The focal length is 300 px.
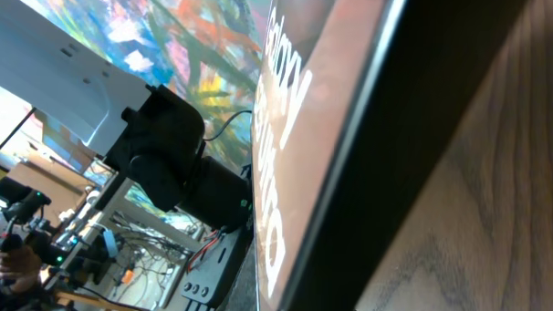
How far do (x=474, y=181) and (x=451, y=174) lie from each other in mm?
15

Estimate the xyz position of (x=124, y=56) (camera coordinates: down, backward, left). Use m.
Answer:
(-0.402, -1.174, 0.614)

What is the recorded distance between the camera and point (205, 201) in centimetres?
29.2

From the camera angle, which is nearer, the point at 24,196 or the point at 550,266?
the point at 550,266

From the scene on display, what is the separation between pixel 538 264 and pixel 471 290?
0.03m

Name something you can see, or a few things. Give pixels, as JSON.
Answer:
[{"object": "phone", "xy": [297, 117]}]

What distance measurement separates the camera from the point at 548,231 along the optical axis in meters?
0.14

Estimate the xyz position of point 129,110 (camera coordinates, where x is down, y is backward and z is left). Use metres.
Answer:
(-0.037, -0.244, 0.123)

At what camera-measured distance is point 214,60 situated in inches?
39.83

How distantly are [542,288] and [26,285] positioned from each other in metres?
1.33

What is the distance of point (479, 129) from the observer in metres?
0.20

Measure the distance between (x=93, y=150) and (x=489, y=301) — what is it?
0.28 metres

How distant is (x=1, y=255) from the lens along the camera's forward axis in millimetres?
866

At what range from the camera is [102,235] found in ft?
3.92

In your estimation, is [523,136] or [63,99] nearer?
[523,136]

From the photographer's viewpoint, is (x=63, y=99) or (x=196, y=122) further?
(x=196, y=122)

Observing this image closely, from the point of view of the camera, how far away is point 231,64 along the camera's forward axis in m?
1.00

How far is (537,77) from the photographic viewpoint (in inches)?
7.55
